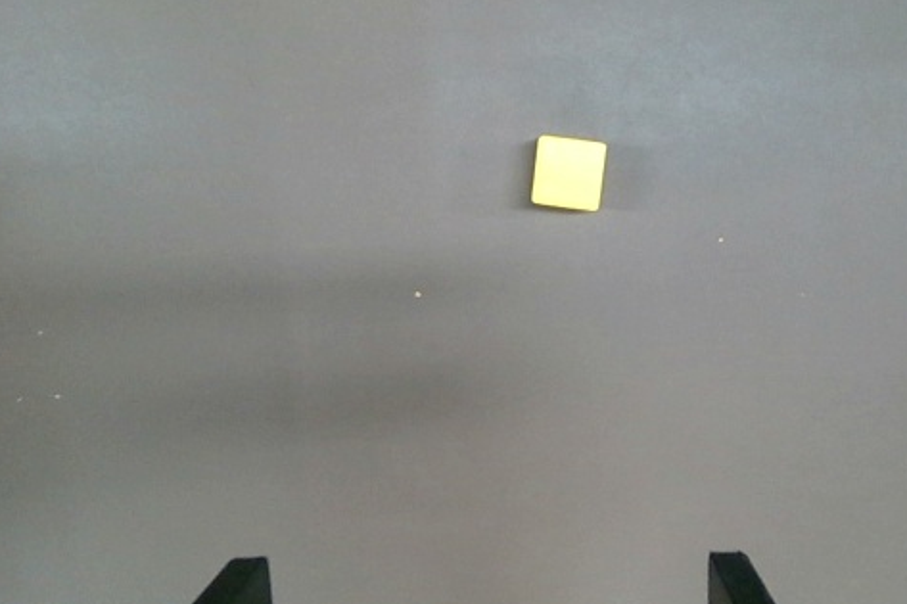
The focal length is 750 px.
Prompt: What's the minimum gripper opening that fits around the bright yellow block?
Response: 4.9cm

